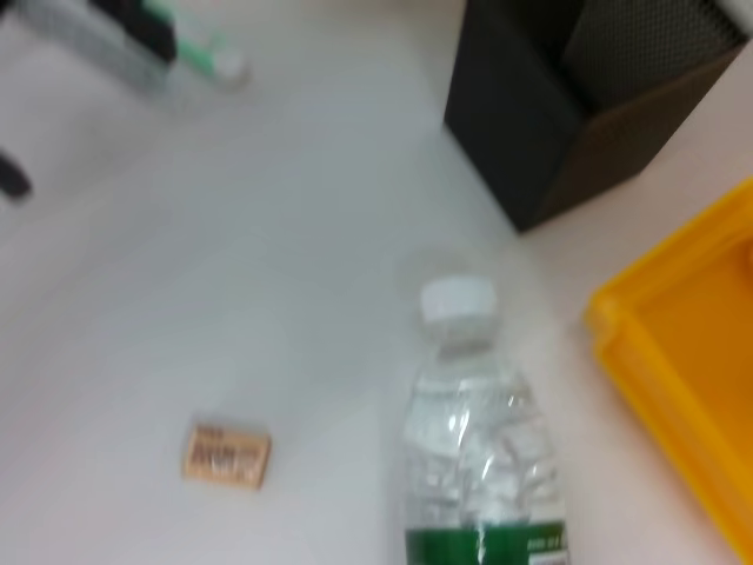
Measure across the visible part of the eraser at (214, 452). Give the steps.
Physical size ≈ 3.4 cm
Edges: (184, 448), (267, 461)
Size in the image = sqrt((267 - 184)^2 + (461 - 448)^2) = 84 px
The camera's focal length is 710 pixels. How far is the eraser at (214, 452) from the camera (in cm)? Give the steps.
Depth = focal length * physical size / size in the image = 710 * 3.4 / 84 = 28.7 cm
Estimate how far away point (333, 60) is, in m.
0.362
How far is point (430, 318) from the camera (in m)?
0.300
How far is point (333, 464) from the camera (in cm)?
30.0
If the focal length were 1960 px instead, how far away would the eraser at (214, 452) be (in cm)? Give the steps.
Depth = focal length * physical size / size in the image = 1960 * 3.4 / 84 = 79.3 cm
